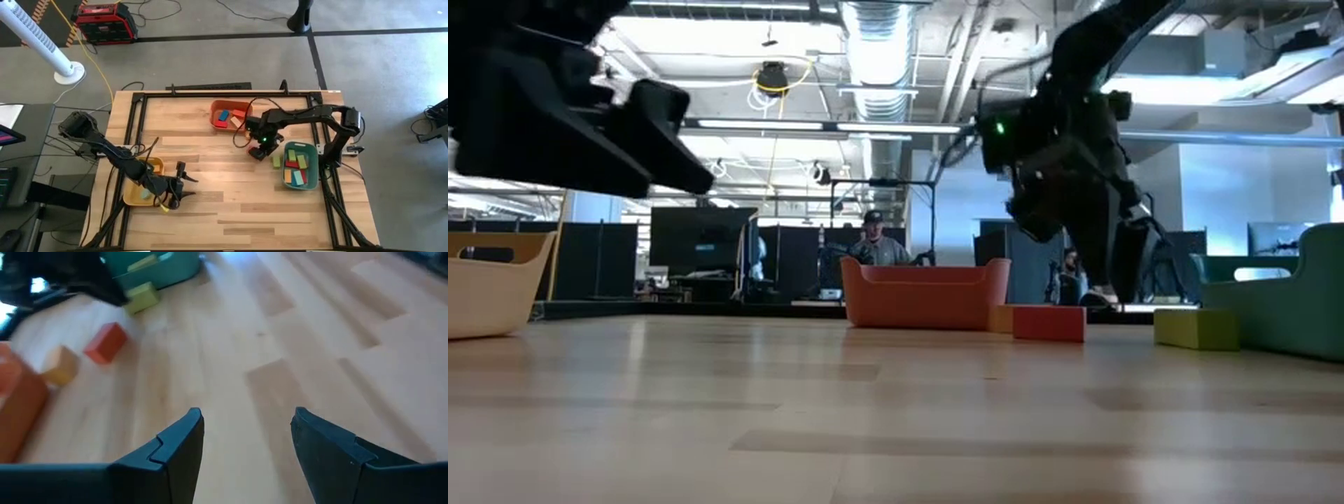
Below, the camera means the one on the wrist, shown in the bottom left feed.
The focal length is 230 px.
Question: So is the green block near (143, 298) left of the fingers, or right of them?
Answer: left

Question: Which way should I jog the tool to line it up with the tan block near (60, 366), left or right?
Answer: left

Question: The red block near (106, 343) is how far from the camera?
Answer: 33.7 centimeters

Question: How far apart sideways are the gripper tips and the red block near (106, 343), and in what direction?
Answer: left 19.0 centimeters

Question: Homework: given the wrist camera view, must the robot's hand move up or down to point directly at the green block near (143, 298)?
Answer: up

